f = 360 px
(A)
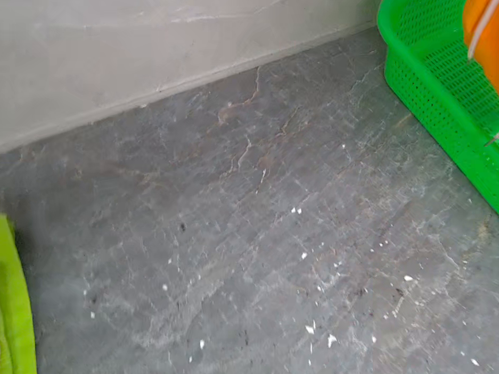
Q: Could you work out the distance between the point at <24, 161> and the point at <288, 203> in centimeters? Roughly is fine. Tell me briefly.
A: Around 31 centimeters.
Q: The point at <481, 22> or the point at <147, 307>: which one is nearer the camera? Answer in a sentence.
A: That would be the point at <481, 22>.
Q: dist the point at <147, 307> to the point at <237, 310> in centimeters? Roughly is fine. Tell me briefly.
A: Somewhere around 9 centimeters.
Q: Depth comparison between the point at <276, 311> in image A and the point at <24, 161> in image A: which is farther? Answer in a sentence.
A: The point at <24, 161> in image A is the farther one.
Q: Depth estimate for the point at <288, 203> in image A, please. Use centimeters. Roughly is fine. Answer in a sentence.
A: The camera is 43 centimeters from the point at <288, 203> in image A.
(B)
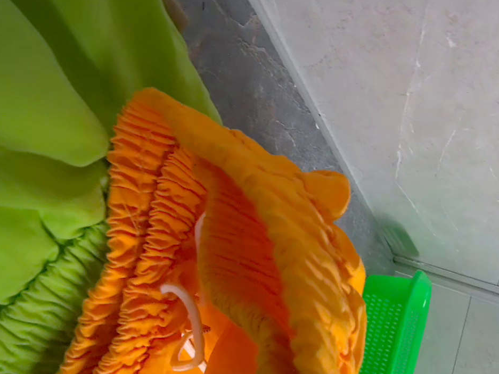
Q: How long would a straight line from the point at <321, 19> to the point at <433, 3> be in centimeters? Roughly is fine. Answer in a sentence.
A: They're about 9 centimeters apart.
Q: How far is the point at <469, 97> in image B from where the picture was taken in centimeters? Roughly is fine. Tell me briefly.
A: Approximately 29 centimeters.
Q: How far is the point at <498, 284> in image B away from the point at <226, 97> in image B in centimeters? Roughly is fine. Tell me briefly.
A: Somewhere around 76 centimeters.
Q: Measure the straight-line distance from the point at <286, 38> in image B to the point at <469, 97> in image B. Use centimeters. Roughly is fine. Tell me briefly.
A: Around 17 centimeters.
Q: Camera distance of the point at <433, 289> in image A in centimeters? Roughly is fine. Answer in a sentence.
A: It's about 37 centimeters away.
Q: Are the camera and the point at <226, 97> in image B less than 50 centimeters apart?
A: Yes
